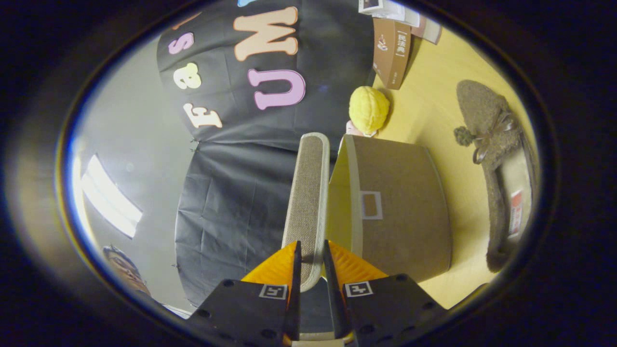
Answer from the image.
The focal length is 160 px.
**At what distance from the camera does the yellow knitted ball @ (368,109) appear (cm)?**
approx. 37.3 centimetres

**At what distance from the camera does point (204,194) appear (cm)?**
approx. 108.2 centimetres

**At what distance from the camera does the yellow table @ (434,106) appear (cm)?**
approx. 19.9 centimetres

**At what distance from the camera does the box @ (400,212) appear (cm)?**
approx. 16.6 centimetres

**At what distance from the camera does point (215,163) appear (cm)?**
approx. 118.2 centimetres

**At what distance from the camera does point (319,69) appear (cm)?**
approx. 55.8 centimetres

